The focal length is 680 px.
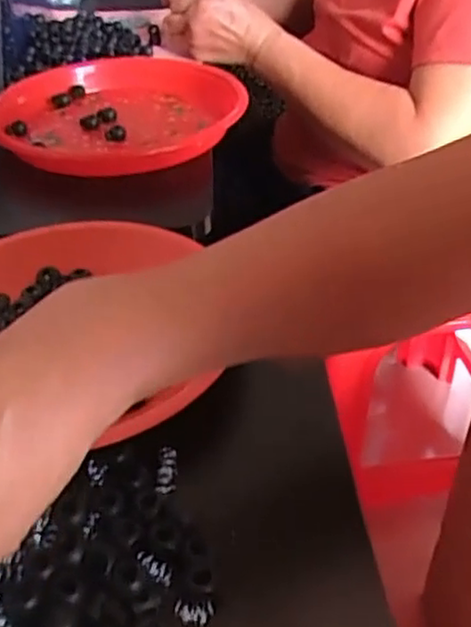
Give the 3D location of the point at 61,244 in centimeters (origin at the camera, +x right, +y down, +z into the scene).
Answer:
(-11.5, -4.5, 44.6)

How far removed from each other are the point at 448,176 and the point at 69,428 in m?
0.19

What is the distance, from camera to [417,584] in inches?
42.45

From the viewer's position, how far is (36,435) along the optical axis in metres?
0.22

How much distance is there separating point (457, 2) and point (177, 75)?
28.5 cm

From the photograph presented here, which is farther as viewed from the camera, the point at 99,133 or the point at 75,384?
the point at 99,133

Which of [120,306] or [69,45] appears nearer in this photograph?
[120,306]

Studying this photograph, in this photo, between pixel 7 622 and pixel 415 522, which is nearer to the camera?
pixel 7 622

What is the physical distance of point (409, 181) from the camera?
0.29 metres

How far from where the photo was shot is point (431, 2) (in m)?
0.67

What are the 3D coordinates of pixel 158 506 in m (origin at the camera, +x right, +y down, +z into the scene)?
(-0.033, 0.084, 0.296)

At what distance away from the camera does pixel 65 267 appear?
0.44 meters

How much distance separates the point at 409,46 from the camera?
2.354 ft

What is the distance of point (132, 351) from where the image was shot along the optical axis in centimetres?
23.3

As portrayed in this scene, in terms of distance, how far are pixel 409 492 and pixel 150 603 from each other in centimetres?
89.0

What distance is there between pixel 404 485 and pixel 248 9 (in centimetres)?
73.3

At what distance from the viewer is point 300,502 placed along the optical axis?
1.150 ft

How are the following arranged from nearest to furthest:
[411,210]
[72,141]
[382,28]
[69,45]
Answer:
1. [411,210]
2. [72,141]
3. [382,28]
4. [69,45]

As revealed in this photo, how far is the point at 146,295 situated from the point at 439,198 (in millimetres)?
136

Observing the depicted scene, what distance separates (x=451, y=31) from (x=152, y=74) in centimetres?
30.8

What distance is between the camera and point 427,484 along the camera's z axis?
3.546ft

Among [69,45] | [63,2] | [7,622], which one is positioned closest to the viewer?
[7,622]

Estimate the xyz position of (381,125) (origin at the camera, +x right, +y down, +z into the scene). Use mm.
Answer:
(146, -189, 687)
